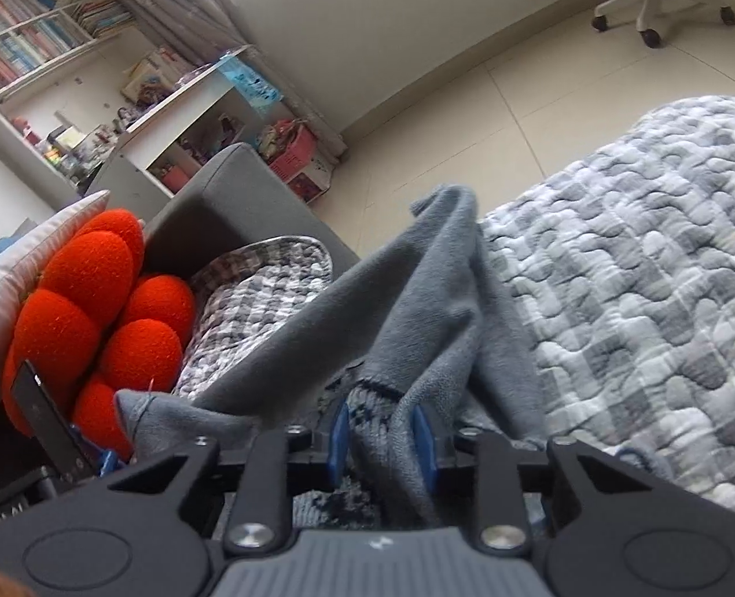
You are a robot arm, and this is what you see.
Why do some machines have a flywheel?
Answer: A flywheel stores rotational energy, which helps keep the machine's speed steady.
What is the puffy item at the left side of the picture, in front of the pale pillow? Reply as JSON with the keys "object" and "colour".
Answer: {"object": "cushion", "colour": "red-orange"}
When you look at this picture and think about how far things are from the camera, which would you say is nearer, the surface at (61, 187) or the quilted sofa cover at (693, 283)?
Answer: the quilted sofa cover at (693, 283)
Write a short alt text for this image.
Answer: A robot gripper handles grey fabric on a sofa in a lived-in room.
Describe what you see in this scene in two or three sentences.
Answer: A black gripper with blue pads on its fingers is at a piece of grey fabric with a dark patterned section, on a seat with a quilted grey and white cover. Puffy red-orange cushions and a pale pillow are on the left. Behind are a tiled floor, the wheeled base of a chair, and cluttered shelves.
